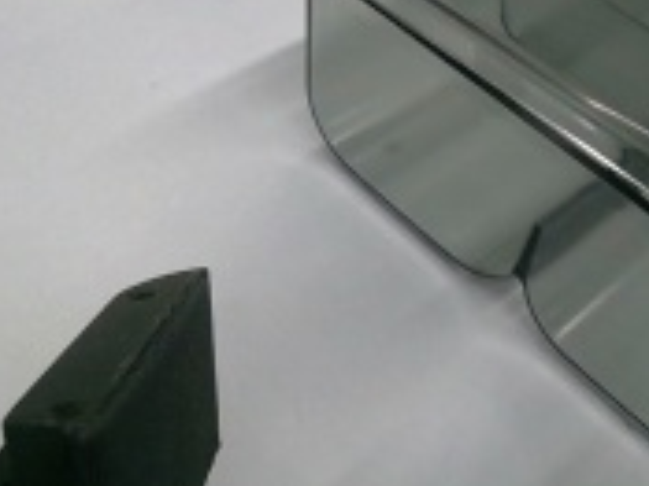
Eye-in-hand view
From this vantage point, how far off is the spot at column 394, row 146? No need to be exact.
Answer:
It's about 6in away.
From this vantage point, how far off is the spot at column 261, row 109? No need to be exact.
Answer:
It's about 7in away.
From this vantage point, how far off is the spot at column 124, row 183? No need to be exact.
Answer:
It's about 7in away.
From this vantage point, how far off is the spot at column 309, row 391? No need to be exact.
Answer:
It's about 6in away.
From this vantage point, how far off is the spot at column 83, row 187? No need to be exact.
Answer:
It's about 7in away.
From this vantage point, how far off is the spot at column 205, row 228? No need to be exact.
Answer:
It's about 7in away.
